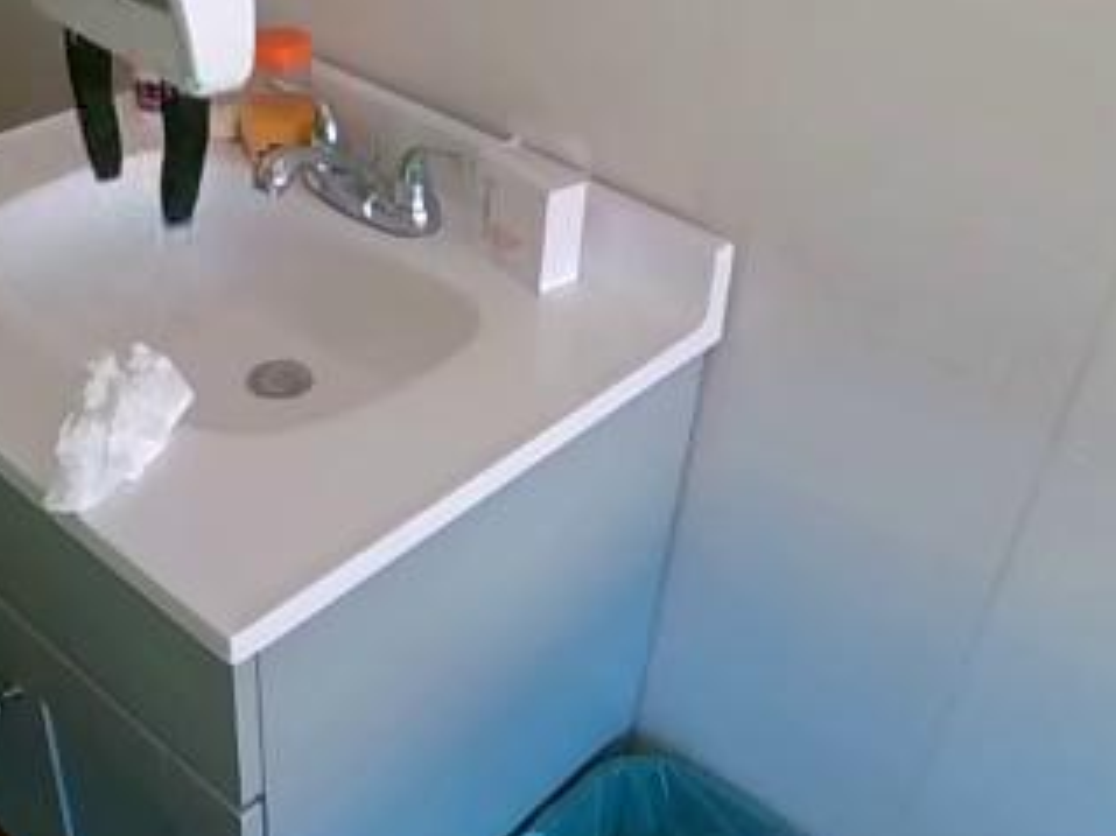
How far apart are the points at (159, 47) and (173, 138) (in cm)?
5.7
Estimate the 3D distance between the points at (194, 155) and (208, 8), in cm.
11.1
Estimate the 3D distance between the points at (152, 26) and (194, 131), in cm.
6.9
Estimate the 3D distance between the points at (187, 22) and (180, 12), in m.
0.007
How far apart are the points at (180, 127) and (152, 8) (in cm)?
7.2
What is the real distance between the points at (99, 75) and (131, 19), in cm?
9.1
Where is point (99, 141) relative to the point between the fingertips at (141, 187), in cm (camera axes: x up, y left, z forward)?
3.1, 3.0, 1.2
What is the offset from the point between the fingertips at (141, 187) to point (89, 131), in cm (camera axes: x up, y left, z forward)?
3.7, 3.5, 0.7
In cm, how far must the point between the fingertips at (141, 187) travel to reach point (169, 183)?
5.7
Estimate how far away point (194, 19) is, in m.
0.733
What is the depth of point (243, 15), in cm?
75.2
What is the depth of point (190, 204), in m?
0.846
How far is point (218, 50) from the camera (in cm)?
74.9
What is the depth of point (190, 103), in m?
0.800
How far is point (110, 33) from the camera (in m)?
0.809
